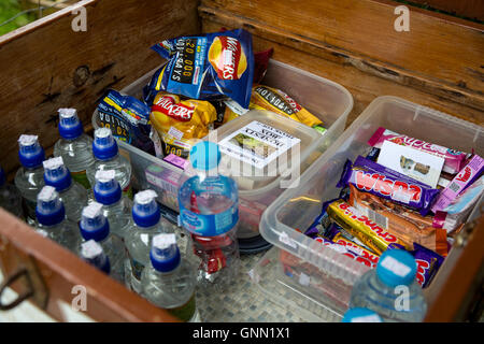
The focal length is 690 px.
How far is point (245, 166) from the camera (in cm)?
91.0
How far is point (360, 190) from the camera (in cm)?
93.9
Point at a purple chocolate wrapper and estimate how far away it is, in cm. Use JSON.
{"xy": [387, 184], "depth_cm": 92.8}
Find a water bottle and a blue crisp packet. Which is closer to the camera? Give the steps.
Water bottle: pixel (211, 216), depth ≈ 79.6 cm
Blue crisp packet: pixel (205, 67), depth ≈ 99.5 cm
Compare the depths: 79.6 < 99.5
Closer to the camera: water bottle
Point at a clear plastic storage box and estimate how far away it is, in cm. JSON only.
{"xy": [278, 77], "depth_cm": 108.8}
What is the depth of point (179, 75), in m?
0.99
